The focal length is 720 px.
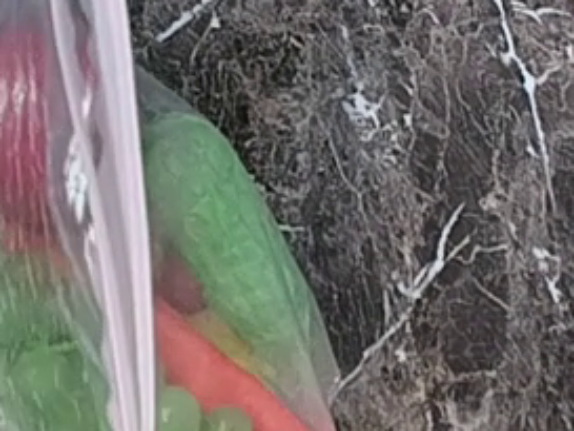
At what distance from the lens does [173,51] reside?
0.427 meters

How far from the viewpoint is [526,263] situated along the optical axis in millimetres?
499

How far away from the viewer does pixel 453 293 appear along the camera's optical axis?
467 mm

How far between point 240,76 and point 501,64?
8.66 inches

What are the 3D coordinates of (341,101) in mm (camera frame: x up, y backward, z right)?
(73, -467, 36)

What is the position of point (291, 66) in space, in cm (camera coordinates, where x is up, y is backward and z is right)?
(9.5, -45.8, 0.4)

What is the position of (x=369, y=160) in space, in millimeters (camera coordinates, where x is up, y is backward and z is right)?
(35, -464, 53)

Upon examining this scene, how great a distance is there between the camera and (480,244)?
19.11 inches

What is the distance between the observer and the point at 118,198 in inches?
4.16

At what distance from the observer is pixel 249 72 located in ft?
1.460

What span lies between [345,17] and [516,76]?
0.151 metres

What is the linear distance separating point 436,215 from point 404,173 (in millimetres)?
35

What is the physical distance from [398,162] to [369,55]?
77mm

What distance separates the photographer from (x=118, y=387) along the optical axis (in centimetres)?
9.8

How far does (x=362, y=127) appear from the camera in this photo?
1.538 feet

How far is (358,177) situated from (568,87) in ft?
0.756

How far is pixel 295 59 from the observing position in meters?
0.460

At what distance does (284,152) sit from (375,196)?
66 millimetres
